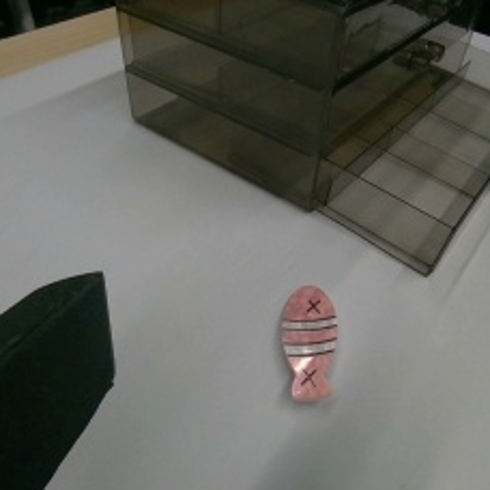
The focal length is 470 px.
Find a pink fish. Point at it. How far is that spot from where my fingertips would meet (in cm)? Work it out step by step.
Where the fingertips would meet: pixel (334, 289), depth ≈ 11.4 cm
Pink fish: pixel (308, 316), depth ≈ 19.9 cm
Ahead = object depth − fingertip depth = 19.9 − 11.4 = 8.5 cm
Right of the fingertips ≈ -0.4 cm
Down from the fingertips ≈ 1.8 cm
Distance = √(ahead² + right² + down²) = √(8.5² + (-0.4)² + 1.8²) = 8.7 cm
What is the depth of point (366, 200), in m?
0.231
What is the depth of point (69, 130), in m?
0.273
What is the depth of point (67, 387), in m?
0.074
